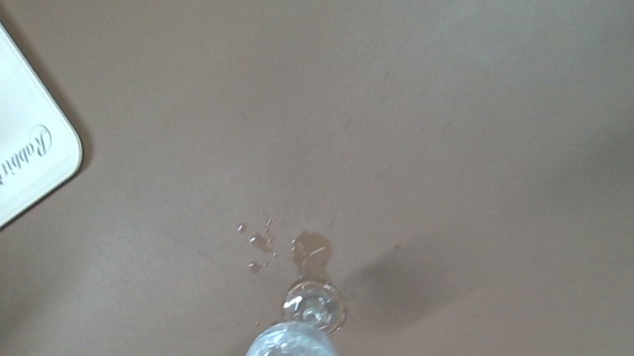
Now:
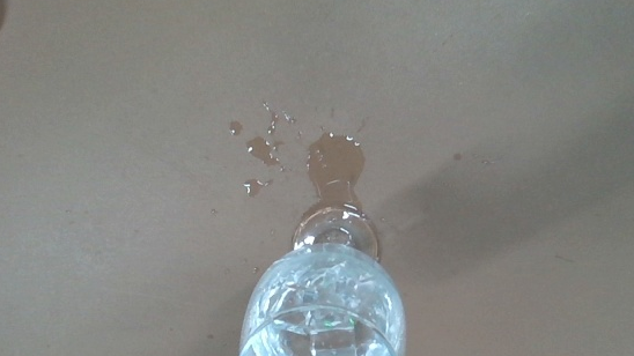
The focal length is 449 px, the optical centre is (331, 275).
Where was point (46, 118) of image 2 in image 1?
[115, 221]
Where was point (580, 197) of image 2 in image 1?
[487, 274]
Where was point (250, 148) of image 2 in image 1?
[252, 241]
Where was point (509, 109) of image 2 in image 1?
[431, 215]
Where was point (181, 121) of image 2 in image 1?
[205, 223]
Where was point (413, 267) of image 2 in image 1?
[370, 323]
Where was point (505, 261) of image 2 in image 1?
[436, 319]
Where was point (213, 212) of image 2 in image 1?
[227, 283]
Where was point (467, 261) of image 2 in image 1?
[409, 319]
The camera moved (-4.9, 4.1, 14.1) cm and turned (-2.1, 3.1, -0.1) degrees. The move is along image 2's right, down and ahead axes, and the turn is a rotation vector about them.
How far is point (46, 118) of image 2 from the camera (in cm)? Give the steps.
Same point in image 1: (115, 221)
Lens distortion: small
Corrected for the turn = (115, 221) rotated by (2.1, -3.1, 0.1) degrees = (83, 202)
Shift in y = 202 - 118 = 84 px
Pixels from centre = 202 - 275 = -73 px
Depth = (focal length · move down - pixels from centre · move ahead) / shift = (449 · 4.1 - (-73) · 14.1) / 84 = (1840.9 - (-1029.3)) / 84 = 2870.2 / 84 = 34.2 cm
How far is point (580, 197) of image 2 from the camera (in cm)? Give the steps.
Same point in image 1: (487, 274)
Lens distortion: small
Corrected for the turn = (487, 274) rotated by (2.1, -3.1, 0.1) degrees = (460, 258)
Shift in x = 460 - 580 = -120 px
Pixels from centre = 460 - 331 = 129 px
Depth = (focal length · move right - pixels from centre · move ahead) / shift = (449 · (-4.9) - 129 · 14.1) / (-120) = (-2200.1 - 1818.9) / (-120) = -4019 / (-120) = 33.5 cm
